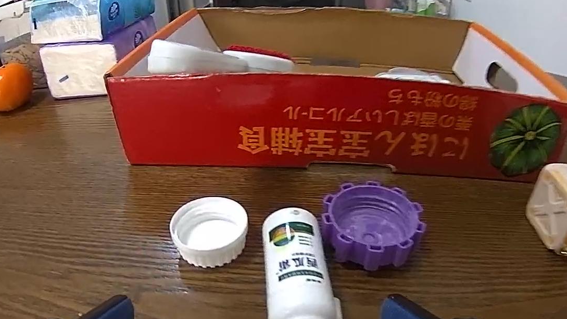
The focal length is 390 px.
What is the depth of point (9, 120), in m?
0.37
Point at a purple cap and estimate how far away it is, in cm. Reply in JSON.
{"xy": [371, 224], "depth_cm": 19.8}
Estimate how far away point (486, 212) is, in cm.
21.8
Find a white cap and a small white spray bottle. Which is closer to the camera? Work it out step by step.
White cap: at (209, 229), depth ≈ 20.6 cm
Small white spray bottle: at (305, 311), depth ≈ 14.5 cm
Compare the depths: 14.5 < 20.6
Closer to the camera: small white spray bottle
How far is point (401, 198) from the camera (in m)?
0.20
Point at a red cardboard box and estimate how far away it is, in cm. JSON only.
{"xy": [328, 112], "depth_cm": 22.9}
